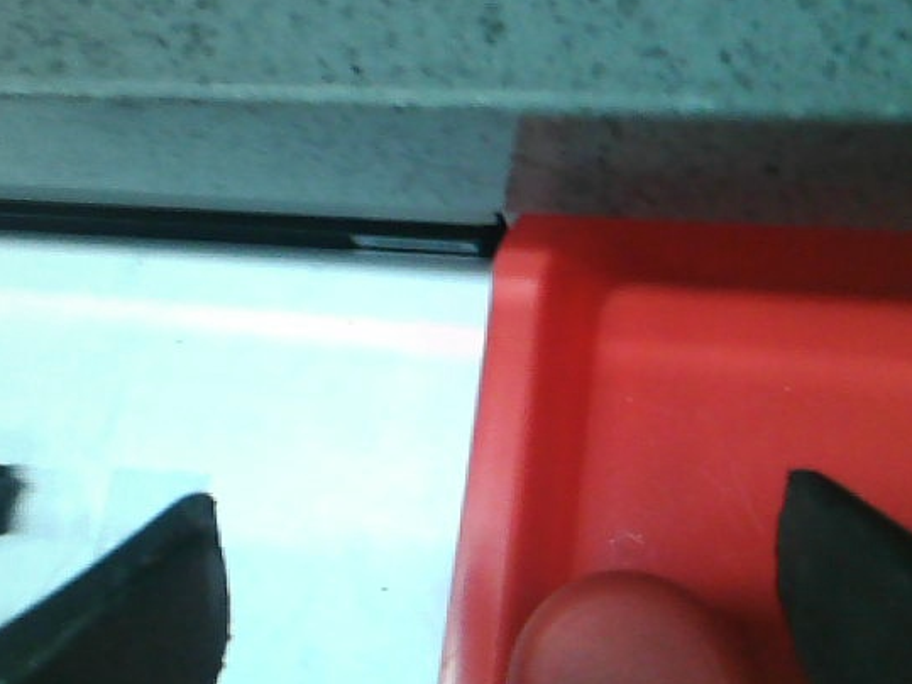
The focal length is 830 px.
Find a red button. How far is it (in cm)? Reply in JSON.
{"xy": [633, 664], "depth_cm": 13.0}
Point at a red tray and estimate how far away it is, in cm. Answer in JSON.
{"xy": [752, 356], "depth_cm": 21.9}
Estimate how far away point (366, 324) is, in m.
0.244
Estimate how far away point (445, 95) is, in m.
0.148
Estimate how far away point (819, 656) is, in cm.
10.4
